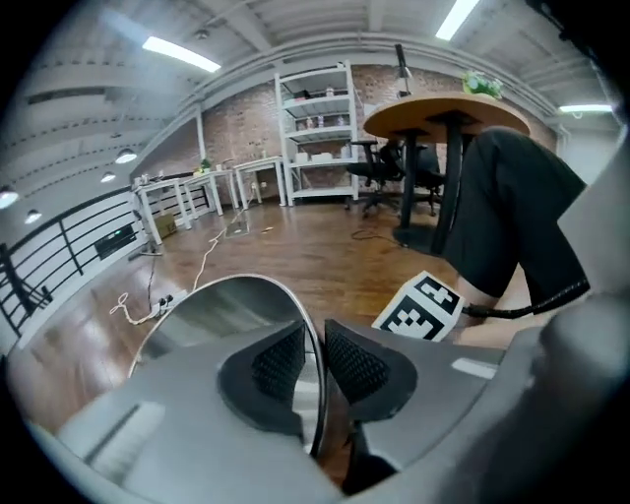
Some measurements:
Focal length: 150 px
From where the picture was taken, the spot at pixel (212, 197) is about 2.97 m away.
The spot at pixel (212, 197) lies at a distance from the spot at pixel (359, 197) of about 3.20 m.
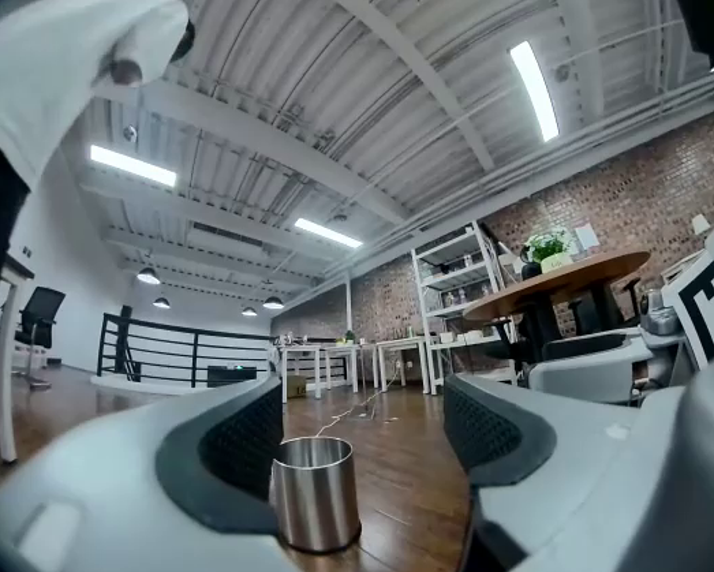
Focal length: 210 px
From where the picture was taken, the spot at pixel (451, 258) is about 2.95 m away.
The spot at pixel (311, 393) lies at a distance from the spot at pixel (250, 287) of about 4.63 m.
